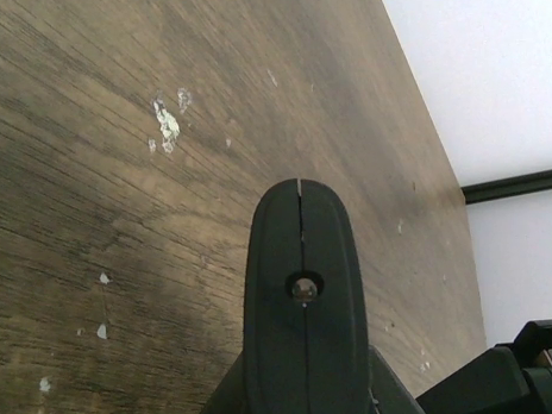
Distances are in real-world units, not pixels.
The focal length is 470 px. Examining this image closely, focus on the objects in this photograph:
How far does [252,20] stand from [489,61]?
540mm

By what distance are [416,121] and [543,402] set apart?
45.1cm

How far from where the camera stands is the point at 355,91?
33.9 centimetres

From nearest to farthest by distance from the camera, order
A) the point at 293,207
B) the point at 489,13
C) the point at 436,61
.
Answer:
the point at 293,207 → the point at 489,13 → the point at 436,61

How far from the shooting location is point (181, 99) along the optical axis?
0.496 ft

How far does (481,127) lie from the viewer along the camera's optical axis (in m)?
0.762

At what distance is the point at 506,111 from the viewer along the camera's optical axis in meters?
0.722

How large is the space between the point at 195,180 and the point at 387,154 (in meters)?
0.272

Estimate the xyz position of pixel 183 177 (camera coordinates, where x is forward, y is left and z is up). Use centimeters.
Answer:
(14.4, 2.8, 0.9)

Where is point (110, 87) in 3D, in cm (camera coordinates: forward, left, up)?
(12.5, 4.3, 3.1)

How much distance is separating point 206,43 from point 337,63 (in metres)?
0.161

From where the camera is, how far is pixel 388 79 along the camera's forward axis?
46.0 centimetres

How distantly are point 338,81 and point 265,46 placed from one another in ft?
0.335

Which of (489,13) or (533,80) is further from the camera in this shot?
(533,80)

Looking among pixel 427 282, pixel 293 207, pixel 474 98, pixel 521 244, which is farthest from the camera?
pixel 521 244

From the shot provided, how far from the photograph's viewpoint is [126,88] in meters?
0.130

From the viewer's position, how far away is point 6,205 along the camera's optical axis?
9.4 cm

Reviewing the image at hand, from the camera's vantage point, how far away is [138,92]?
13.4 cm

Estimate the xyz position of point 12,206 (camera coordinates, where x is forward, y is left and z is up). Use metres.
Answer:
(0.095, 0.052, 0.000)

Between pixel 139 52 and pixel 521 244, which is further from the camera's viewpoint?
pixel 521 244

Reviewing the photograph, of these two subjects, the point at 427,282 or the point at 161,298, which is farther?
the point at 427,282

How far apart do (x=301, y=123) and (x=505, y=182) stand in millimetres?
788

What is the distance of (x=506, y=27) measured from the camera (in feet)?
1.905
